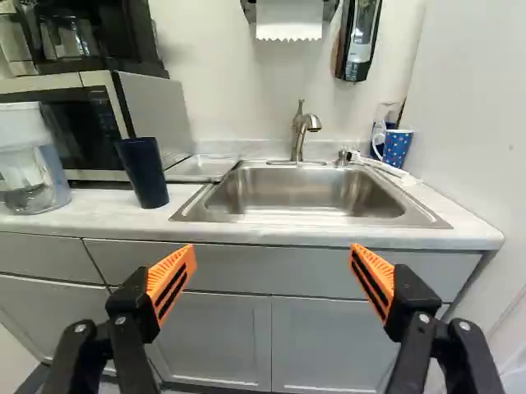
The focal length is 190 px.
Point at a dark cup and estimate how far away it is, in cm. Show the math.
Position in the image: (140, 155)
Edge pixels: (134, 138), (150, 207)
Apparent span = √((150 - 134)² + (207 - 138)²) = 71 px
Physical span ≈ 16.0 cm
Distance = focal length × physical span / apparent span = 190 × 16.0 / 71 = 42.8 cm
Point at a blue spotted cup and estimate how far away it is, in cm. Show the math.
Position in the image: (399, 139)
Edge pixels: (384, 161), (395, 130)
Apparent span = √((395 - 384)² + (161 - 130)²) = 33 px
Physical span ≈ 11.2 cm
Distance = focal length × physical span / apparent span = 190 × 11.2 / 33 = 64.5 cm
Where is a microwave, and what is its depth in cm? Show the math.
Position in the image: (92, 110)
Edge pixels: (97, 71), (97, 180)
Apparent span = 180 - 71 = 109 px
Physical span ≈ 29.0 cm
Distance = focal length × physical span / apparent span = 190 × 29.0 / 109 = 50.6 cm
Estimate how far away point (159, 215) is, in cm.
44.8
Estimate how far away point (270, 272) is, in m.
0.433
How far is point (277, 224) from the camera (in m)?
0.406
